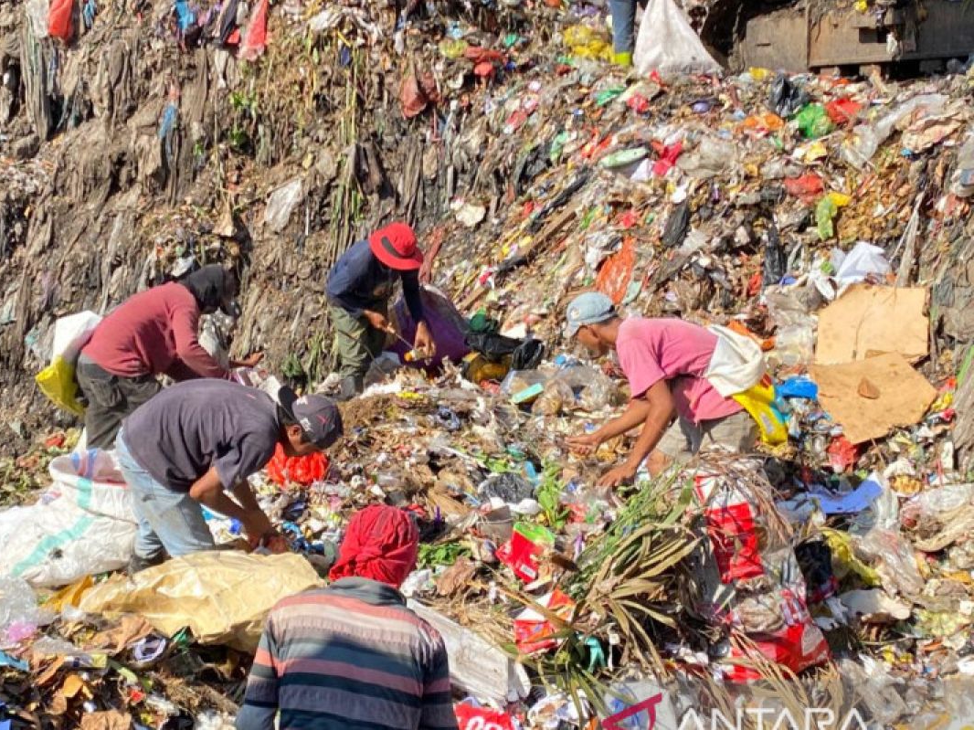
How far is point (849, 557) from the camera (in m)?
5.035
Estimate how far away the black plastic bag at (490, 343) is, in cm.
734.0
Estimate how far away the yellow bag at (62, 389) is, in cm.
601.2
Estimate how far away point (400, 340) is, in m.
7.273
